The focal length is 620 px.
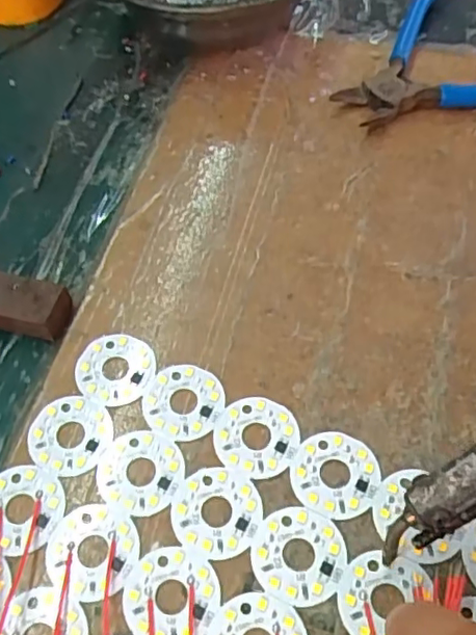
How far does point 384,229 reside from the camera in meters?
0.28

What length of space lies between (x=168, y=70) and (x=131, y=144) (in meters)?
0.06

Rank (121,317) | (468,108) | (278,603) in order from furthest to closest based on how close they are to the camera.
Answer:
(468,108)
(121,317)
(278,603)

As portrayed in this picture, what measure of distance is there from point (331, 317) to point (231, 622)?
12.0cm

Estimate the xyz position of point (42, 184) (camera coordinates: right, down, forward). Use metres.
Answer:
(-0.096, -0.065, 0.301)

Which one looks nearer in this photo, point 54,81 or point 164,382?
point 164,382

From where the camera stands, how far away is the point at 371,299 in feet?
0.84

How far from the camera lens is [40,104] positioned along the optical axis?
333 millimetres

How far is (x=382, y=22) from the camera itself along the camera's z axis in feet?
1.19

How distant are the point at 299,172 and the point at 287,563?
0.18 meters

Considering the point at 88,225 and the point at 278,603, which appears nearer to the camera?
the point at 278,603

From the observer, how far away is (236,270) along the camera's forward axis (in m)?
0.27

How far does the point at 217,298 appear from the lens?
0.849 ft

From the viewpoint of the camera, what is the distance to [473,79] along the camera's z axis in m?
0.34

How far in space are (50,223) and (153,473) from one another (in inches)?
5.28

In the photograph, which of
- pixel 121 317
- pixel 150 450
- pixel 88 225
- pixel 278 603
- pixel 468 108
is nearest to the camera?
pixel 278 603

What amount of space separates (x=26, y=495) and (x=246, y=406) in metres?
0.09

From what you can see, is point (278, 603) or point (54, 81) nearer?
point (278, 603)

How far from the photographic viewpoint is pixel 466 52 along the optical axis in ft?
1.14

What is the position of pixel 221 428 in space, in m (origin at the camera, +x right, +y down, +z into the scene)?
(-0.006, 0.041, 0.227)

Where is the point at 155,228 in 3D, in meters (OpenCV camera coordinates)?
(-0.037, -0.040, 0.279)

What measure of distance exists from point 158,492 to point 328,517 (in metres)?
0.06

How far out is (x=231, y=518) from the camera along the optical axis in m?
0.21
